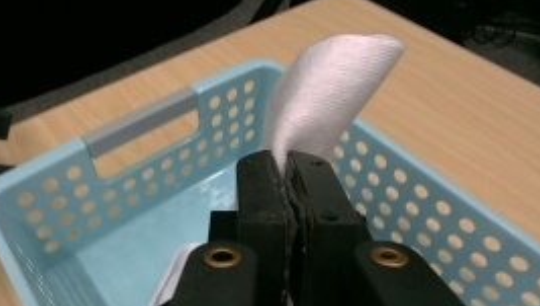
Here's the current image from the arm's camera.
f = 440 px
Q1. How far back from the lens is the basket at 134,124, in inches? Answer in a sentence.
A1. In this image, the depth of the basket at 134,124 is roughly 10.6in.

Q2. Looking at this photo, what's the depth of the cloth at 332,86, in inches? Answer in a sentence.
A2. The cloth at 332,86 appears at a camera distance of 4.3in.

Q3. is the spot at 253,65 behind the spot at 87,175 depth-wise
Write 1 for yes and 0 for no.
A3. 1

Q4. From the camera, how far is the spot at 352,258, in inches? Answer in a sentence.
A4. The distance from the camera to the spot at 352,258 is 2.8in.

Q5. The spot at 512,53 — depth, in inches? Answer in a sentence.
A5. The range from the camera to the spot at 512,53 is 63.9in.

Q6. What's the distance from my viewpoint to the spot at 116,213, in inches? Answer in a sentence.
A6. The image puts the spot at 116,213 at a depth of 11.6in.

